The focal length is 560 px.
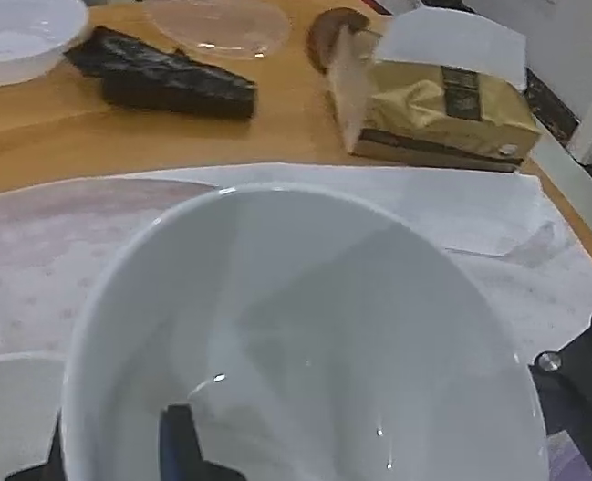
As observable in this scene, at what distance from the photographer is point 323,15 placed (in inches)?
22.82

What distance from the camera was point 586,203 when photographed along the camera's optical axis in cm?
143.7

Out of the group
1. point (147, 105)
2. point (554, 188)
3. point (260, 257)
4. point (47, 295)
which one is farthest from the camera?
point (554, 188)

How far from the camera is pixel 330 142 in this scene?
438 mm

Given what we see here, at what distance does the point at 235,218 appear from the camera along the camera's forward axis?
5.27 inches

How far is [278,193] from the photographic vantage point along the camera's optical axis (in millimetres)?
136

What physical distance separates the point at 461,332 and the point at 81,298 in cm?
20.9

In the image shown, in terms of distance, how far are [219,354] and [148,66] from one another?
28.7cm

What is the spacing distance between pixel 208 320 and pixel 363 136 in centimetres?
29.6

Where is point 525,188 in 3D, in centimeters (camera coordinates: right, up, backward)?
(20.0, 4.5, -45.0)

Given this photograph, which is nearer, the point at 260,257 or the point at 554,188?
the point at 260,257

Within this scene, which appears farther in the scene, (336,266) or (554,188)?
(554,188)

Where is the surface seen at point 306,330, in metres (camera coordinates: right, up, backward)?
(0.003, -0.026, -0.162)

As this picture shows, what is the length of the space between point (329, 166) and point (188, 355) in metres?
0.26

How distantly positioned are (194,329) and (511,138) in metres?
0.36

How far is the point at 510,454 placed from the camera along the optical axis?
13.4cm

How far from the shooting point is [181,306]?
0.444 ft

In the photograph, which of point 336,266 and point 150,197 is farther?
point 150,197

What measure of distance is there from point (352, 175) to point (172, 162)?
0.13 meters

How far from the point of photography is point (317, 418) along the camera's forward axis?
0.529ft

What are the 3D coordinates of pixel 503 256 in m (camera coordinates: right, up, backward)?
(0.156, -0.010, -0.397)

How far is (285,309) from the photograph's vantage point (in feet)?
0.52

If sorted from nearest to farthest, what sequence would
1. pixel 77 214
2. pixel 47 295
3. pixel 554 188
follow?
pixel 47 295 < pixel 77 214 < pixel 554 188
